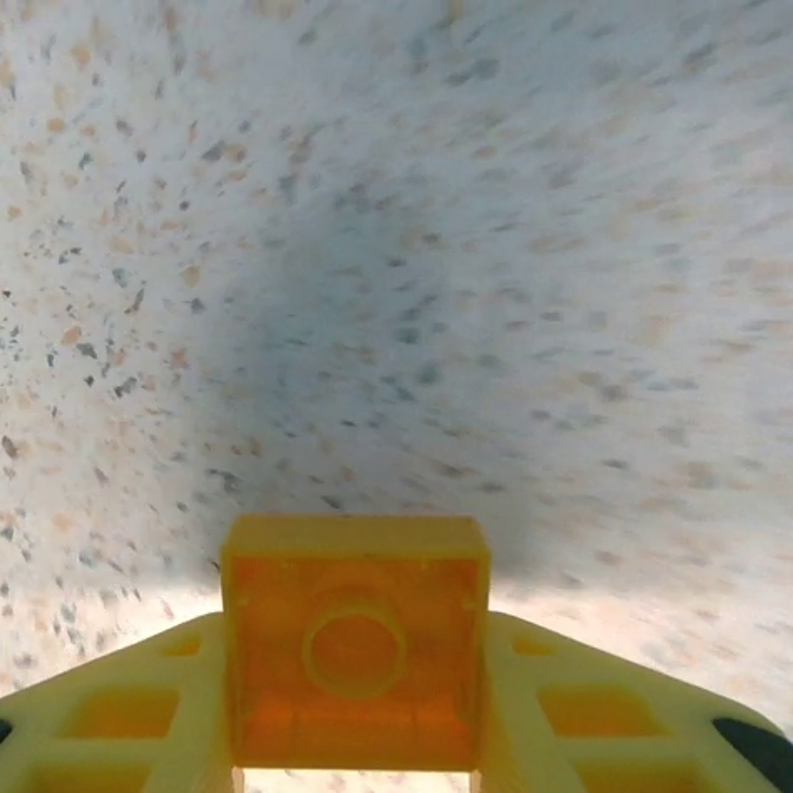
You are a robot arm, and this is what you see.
- required jaw opening for the orange square: 0.03 m
- estimated depth of the orange square: 0.08 m
